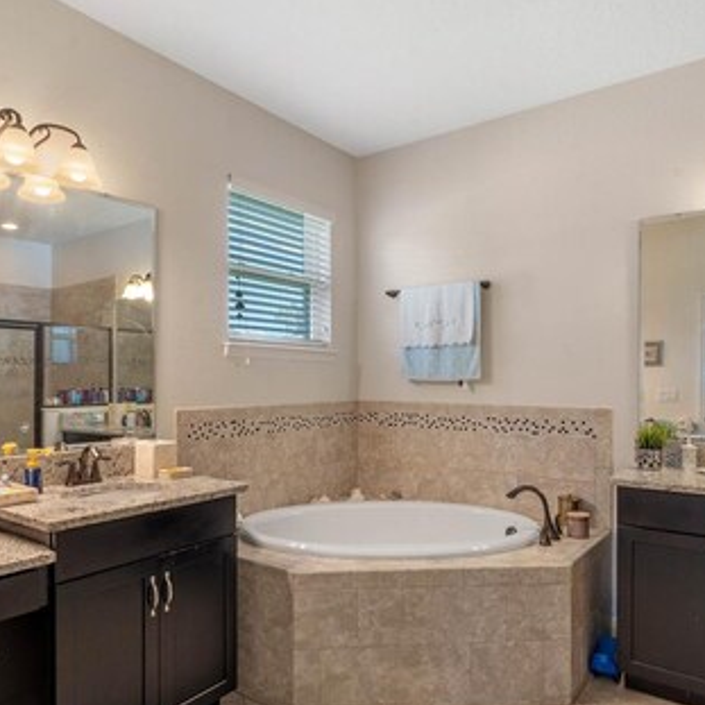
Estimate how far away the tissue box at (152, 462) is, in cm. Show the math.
Endpoints: (133, 459), (177, 459)
Physical size ≈ 18.6 cm
Size in the image = 177 - 133 = 44 px
Focal length ≈ 620 px
Depth = focal length · physical size / size in the image = 620 · 18.6 / 44 = 262.1 cm
